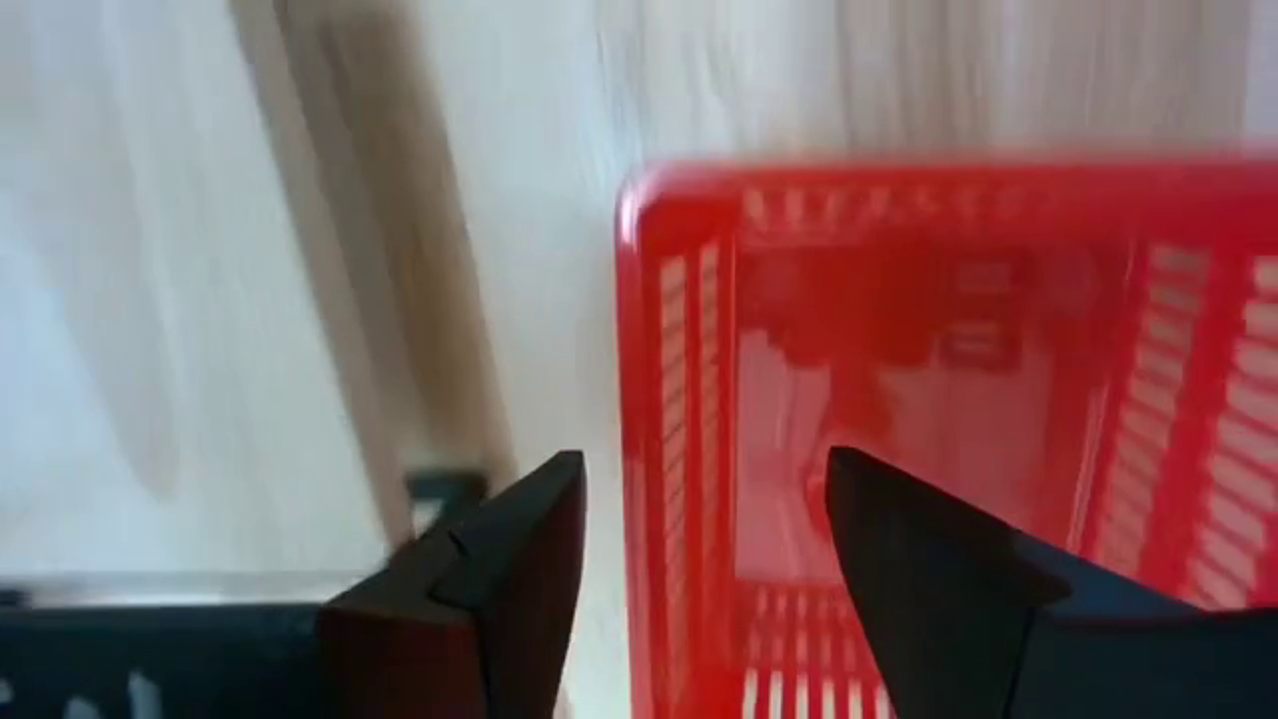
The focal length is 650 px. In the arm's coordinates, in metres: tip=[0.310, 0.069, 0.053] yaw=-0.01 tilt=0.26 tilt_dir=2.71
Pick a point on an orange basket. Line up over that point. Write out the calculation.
Orange basket: pixel (995, 322)
Going straight down, the gripper lands at: (740, 385)
Gap right in the image ≈ 0.060 m
Gap up in the image ≈ 0.018 m
Image right, in the arm's axes = (cos(yaw), sin(yaw)) = (cos(-0.01), sin(-0.01)) = (1.000, -0.010)
Image up, in the arm's axes = (-sin(yaw), cos(yaw)) = (0.010, 1.000)
Move = gap right × image right + gap up × image up = 0.060 × (1.000, -0.010) + 0.018 × (0.010, 1.000) = (0.060, 0.017) m
Target = tip + move = (0.310, 0.069) + (0.060, 0.017) = (0.370, 0.086) m
Length of the move = √(0.060² + 0.017²) = 0.062 m
Lined up before the move (within 0.02 m)? 0.062 ≥ 0.02, so no
